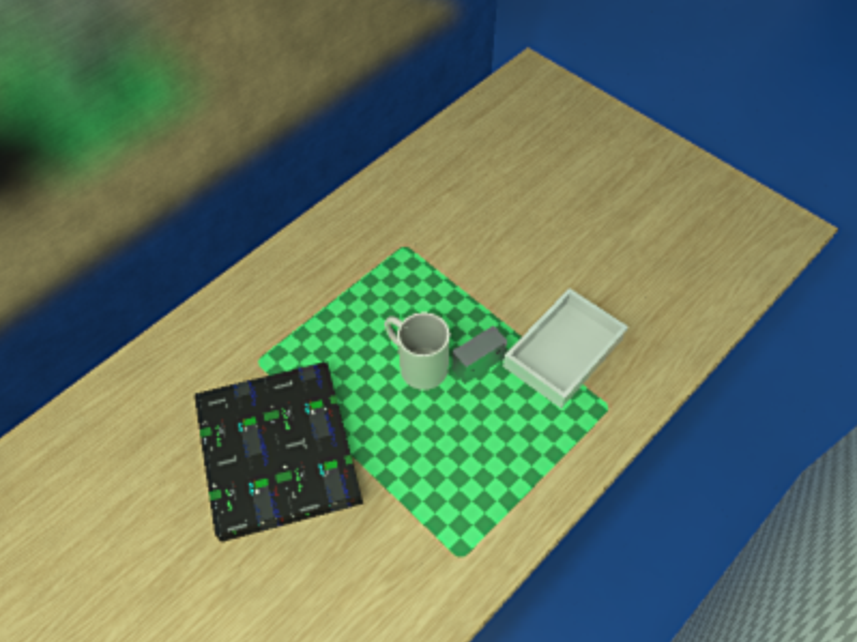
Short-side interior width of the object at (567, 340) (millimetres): 95
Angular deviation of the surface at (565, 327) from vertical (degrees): 89
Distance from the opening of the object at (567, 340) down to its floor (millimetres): 27
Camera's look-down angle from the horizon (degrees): 56
